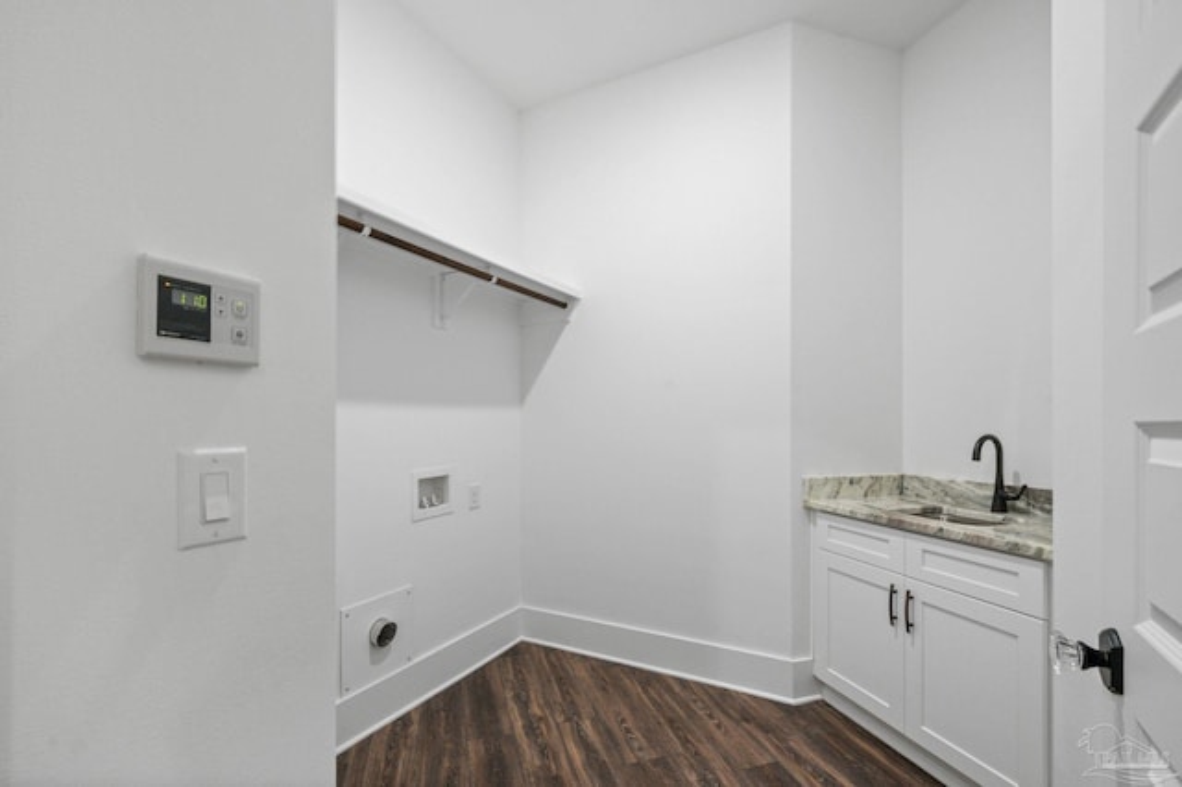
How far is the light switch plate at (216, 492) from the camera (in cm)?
73.9
